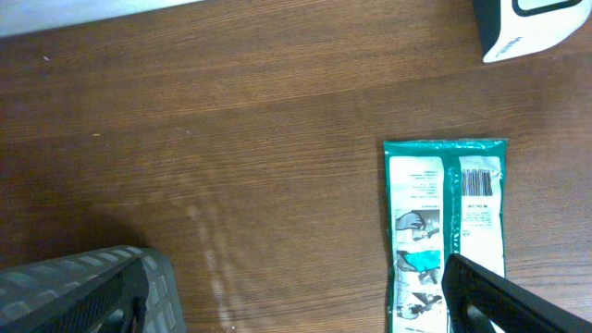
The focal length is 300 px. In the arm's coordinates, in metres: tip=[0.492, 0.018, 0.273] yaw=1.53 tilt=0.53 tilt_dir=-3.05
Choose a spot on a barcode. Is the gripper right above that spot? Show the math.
Barcode: at (475, 177)
Going straight down, the gripper lands at: (313, 209)
Error right in the image ≈ 0.190 m
Error up in the image ≈ 0.040 m
Image right, in the arm's axes = (cos(yaw), sin(yaw)) = (cos(1.53), sin(1.53)) = (0.041, 0.999)
Image up, in the arm's axes = (-sin(yaw), cos(yaw)) = (-0.999, 0.041)
Move = error right × image right + error up × image up = 0.190 × (0.041, 0.999) + 0.040 × (-0.999, 0.041) = (-0.032, 0.191) m
New position = tip + move = (0.492, 0.018) + (-0.032, 0.191) = (0.460, 0.209) m
Distance to move = √((-0.032)² + 0.191²) = 0.194 m
Lined up (within 0.02 m)? 0.194 ≥ 0.02, so no
